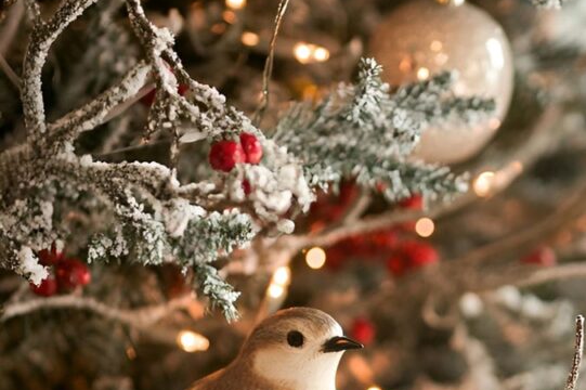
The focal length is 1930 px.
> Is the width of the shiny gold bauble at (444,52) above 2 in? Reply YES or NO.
YES
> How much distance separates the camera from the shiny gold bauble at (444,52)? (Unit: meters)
0.785
